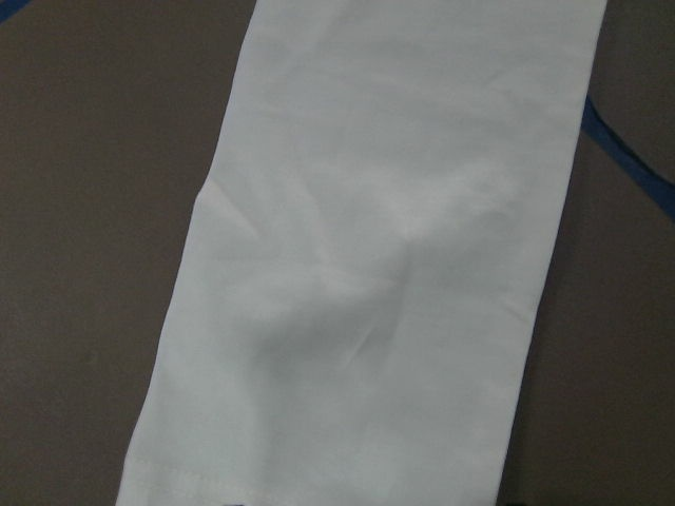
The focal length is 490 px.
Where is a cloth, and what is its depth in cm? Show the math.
Pixel: (348, 329)
Opposite edges: (193, 214), (540, 294)
Size in pixels = √((540 - 193)² + (294 - 214)²) = 356 px
True size ≈ 12.6 cm
Distance from the camera = focal length × true size / size in pixels = 490 × 12.6 / 356 = 17.3 cm
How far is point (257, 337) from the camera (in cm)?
17.1
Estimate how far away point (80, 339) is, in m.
0.180
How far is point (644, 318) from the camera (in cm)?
15.7
